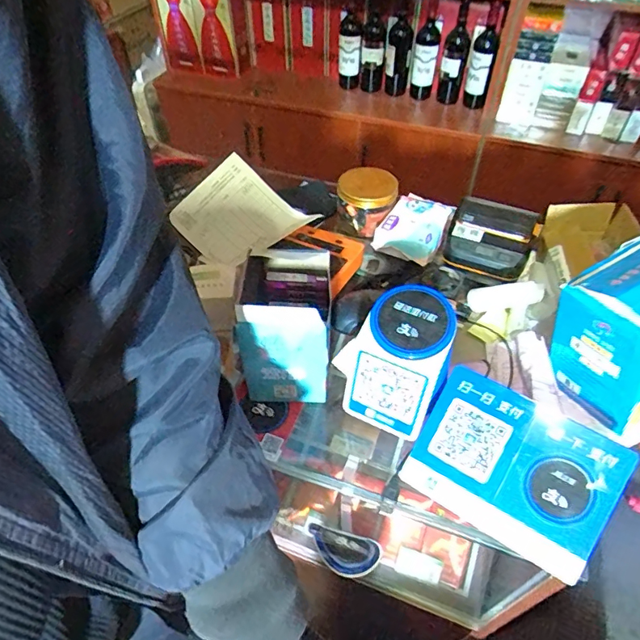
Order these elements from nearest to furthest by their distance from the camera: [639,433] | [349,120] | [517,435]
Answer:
[517,435] → [639,433] → [349,120]

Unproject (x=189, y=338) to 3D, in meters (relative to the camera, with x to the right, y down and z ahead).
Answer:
(-0.077, 0.011, 0.277)

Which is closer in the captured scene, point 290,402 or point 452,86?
point 290,402

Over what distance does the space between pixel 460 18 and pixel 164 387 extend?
55.86 inches

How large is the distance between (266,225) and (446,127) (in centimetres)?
108.8

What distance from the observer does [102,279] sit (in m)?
0.223

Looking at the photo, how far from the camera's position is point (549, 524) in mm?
393

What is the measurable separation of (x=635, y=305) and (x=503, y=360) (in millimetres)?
176

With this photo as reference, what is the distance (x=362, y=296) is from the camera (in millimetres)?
557

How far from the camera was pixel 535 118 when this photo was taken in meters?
1.482

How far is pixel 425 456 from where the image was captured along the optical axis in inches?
17.34

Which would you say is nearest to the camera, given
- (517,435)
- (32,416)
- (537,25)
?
(32,416)

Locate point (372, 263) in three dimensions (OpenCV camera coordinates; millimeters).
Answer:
(71, -77, 644)

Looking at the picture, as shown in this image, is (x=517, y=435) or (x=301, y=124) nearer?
(x=517, y=435)

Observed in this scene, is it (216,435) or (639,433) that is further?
(639,433)

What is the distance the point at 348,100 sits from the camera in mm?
1608

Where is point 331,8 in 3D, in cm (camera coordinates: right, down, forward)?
(3.7, -97.2, 147.0)

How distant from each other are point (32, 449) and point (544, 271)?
0.568 m

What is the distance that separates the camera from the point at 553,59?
1.286 m

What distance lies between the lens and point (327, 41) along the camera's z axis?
1558mm

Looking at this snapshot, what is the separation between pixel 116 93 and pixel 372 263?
1.507ft

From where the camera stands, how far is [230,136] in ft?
5.845

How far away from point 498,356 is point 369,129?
4.004ft
